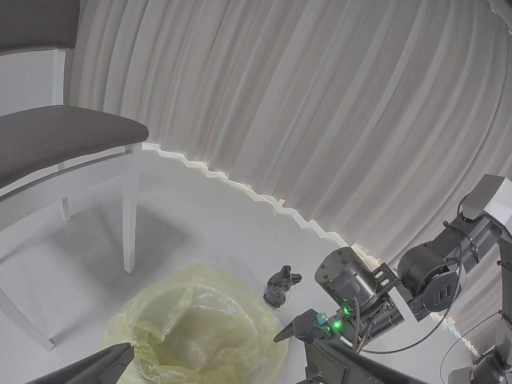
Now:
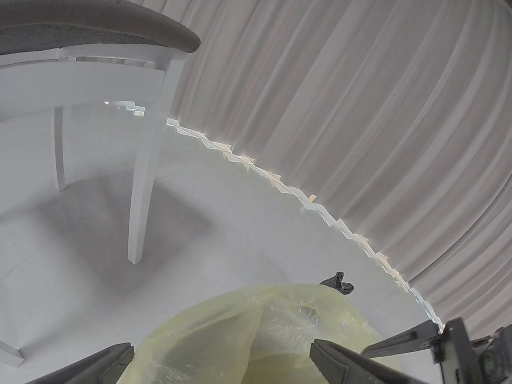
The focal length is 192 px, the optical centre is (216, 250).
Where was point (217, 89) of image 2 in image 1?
[190, 114]
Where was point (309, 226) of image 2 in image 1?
[280, 229]
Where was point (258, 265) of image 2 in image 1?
[227, 266]
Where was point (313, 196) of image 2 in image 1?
[282, 201]
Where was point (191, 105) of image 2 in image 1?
[169, 131]
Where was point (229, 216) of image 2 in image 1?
[204, 229]
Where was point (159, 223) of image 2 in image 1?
[146, 240]
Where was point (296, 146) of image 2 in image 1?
[263, 158]
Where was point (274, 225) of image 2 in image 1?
[245, 232]
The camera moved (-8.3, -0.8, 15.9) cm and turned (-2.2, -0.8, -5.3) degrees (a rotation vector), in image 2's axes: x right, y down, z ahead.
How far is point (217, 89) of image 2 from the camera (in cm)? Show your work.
Same point in image 1: (190, 114)
Lens distortion: too large to triangulate
Depth ≈ 97.3 cm
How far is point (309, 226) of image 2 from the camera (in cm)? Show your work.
Same point in image 1: (280, 229)
Lens distortion: too large to triangulate
Depth ≈ 95.8 cm
